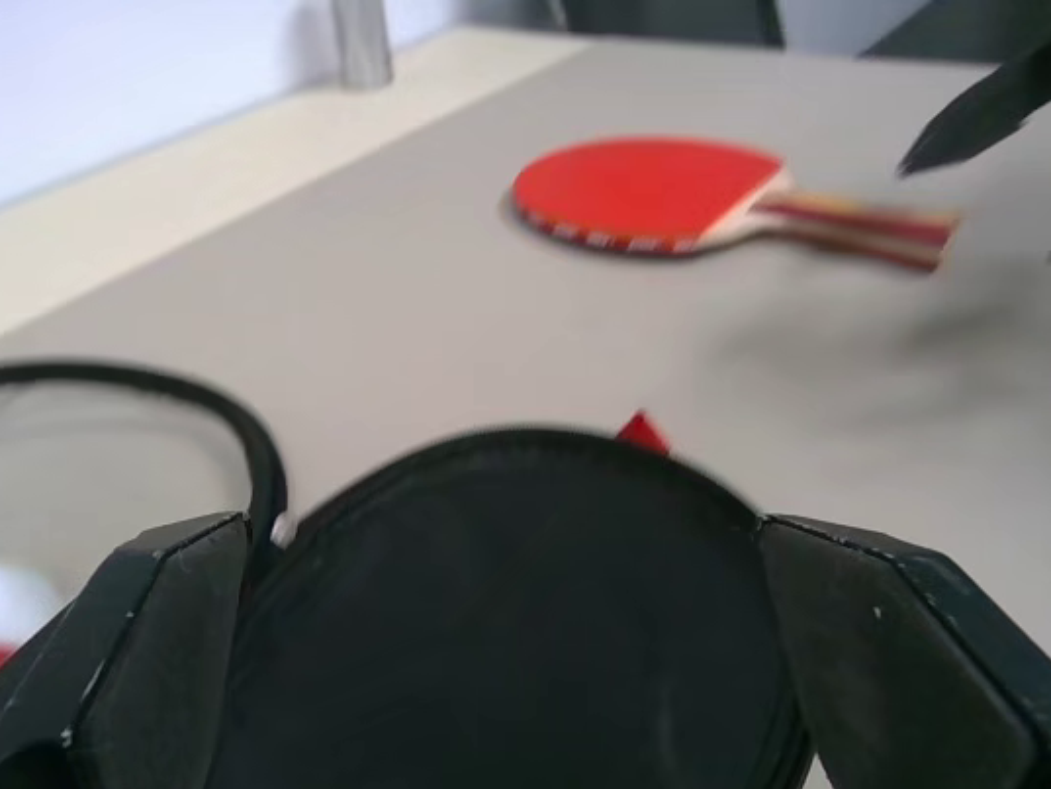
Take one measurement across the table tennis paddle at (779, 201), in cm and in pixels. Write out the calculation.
Real span ~ 24.7 cm
Edges: (513, 187), (947, 211)
Span in the image = sqrt((947 - 513)**2 + (211 - 187)**2) = 435 px
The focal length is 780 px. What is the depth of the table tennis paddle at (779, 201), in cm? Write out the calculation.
Distance from the camera = focal length * real span / span in the image = 780 * 24.7 / 435 = 44.3 cm
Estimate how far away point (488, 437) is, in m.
0.309
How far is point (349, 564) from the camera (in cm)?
26.9
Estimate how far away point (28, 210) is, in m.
0.585
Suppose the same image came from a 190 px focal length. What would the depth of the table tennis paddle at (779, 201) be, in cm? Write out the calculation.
Distance from the camera = focal length * real span / span in the image = 190 * 24.7 / 435 = 10.8 cm
